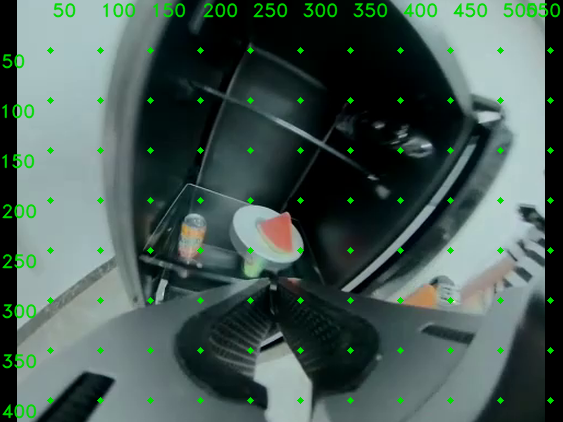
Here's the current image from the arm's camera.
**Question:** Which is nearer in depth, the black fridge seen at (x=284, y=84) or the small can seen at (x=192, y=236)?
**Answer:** The black fridge is the nearer one.

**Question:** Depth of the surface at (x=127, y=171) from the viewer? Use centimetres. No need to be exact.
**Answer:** Approximately 11 cm.

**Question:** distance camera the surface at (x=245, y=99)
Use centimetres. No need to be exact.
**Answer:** 32 cm.

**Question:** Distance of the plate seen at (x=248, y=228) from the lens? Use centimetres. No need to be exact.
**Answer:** Roughly 31 cm from the viewpoint.

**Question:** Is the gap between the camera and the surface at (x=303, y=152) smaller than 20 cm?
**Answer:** No.

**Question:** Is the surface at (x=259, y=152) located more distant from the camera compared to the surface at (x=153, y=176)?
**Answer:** Yes.

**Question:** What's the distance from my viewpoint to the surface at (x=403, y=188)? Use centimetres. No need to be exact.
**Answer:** The camera is 21 cm from the surface at (x=403, y=188).

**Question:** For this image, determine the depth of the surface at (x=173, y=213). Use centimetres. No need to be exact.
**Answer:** Its depth is about 29 cm.

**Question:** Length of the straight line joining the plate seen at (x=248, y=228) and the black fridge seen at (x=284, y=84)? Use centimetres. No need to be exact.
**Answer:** My estimate is 33 cm.

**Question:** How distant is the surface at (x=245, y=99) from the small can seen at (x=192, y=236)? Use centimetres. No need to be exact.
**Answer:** 36 cm

